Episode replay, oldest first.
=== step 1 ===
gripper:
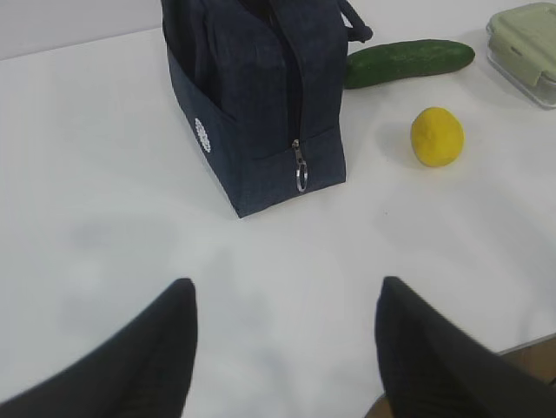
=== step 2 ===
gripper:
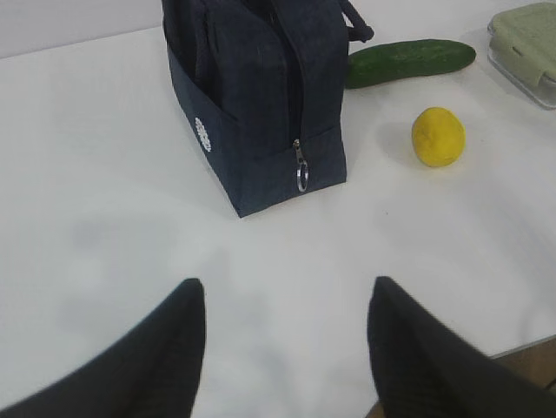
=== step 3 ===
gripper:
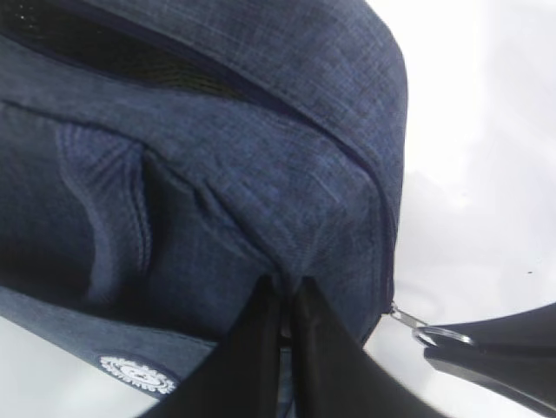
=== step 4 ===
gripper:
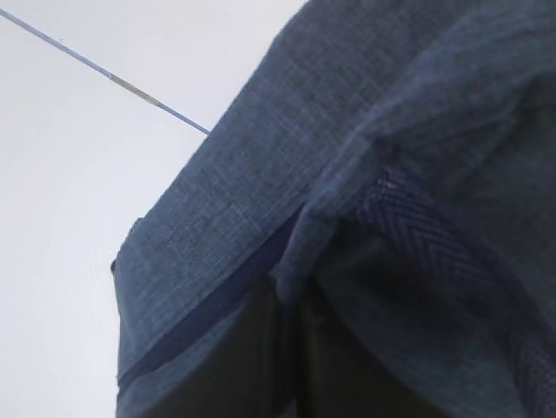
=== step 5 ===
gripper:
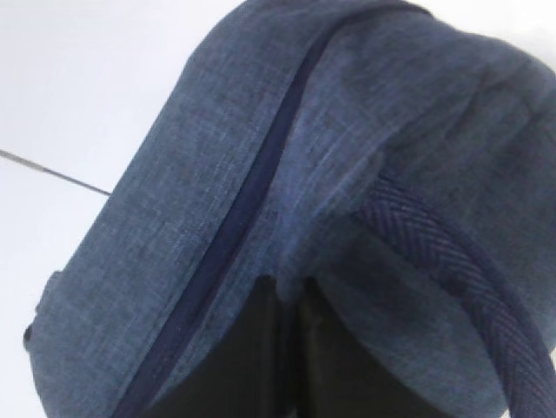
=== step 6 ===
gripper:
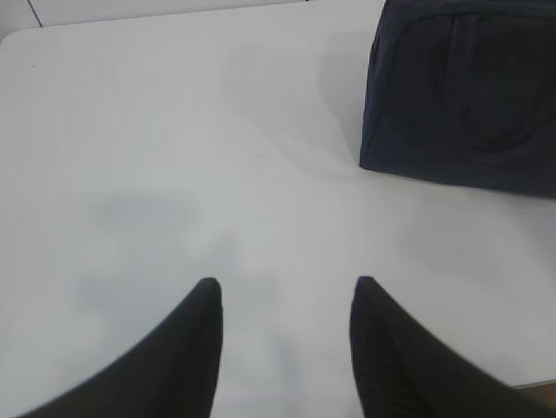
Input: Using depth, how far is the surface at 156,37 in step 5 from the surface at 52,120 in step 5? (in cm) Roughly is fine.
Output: Approximately 11 cm.
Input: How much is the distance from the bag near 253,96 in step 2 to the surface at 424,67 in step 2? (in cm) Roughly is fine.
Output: roughly 31 cm
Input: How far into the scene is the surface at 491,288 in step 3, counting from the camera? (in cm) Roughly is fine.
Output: The camera is 23 cm from the surface at 491,288 in step 3.
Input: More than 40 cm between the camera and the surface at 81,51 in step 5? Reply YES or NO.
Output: NO
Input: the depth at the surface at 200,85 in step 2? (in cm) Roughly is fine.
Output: Roughly 34 cm from the viewpoint.
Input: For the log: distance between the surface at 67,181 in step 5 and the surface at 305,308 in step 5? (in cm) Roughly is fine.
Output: Just about 32 cm.
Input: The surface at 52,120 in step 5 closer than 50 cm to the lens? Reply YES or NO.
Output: YES
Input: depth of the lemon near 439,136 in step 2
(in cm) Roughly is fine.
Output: Maybe 43 cm.
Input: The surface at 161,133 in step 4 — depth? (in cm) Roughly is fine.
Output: 35 cm, roughly.
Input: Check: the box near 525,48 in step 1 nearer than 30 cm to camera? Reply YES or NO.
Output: NO
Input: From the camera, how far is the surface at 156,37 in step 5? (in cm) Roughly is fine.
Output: It's 37 cm away.
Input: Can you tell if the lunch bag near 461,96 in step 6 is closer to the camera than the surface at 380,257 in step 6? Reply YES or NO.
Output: YES
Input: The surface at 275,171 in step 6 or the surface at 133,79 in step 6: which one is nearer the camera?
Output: Should be the surface at 275,171 in step 6.
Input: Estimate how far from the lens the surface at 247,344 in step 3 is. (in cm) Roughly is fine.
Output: Approximately 8 cm.
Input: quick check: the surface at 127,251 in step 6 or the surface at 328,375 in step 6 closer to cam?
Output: The surface at 328,375 in step 6, I think.
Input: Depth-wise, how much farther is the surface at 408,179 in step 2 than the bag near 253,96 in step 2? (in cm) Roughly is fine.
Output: That's about 13 cm.
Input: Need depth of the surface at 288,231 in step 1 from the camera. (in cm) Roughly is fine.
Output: 40 cm from the camera.
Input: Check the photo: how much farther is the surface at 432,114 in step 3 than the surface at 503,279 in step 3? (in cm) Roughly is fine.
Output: 5 cm, approximately.
